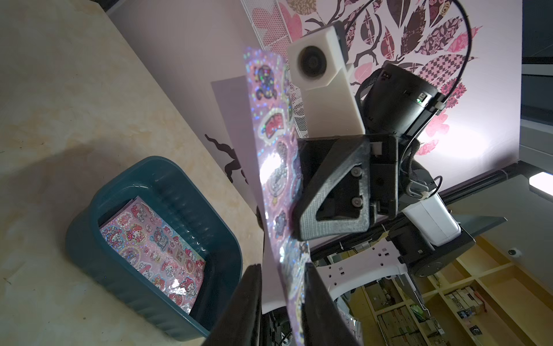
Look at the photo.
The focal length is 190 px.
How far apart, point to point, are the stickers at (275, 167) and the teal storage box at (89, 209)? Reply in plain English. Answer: Somewhere around 21.1 centimeters.
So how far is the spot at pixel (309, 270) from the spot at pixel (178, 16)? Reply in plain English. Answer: It's about 65.0 centimeters.
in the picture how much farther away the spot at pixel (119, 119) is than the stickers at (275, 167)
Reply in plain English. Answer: My estimate is 25.7 centimeters.
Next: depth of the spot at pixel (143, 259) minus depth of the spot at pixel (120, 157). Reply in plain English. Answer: Close to -5.0 centimeters.
